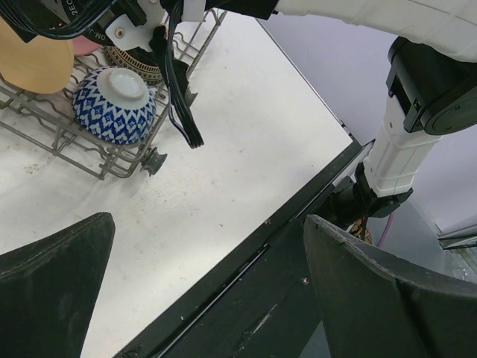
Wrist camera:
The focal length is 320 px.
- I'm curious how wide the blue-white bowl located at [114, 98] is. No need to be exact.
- 103 mm
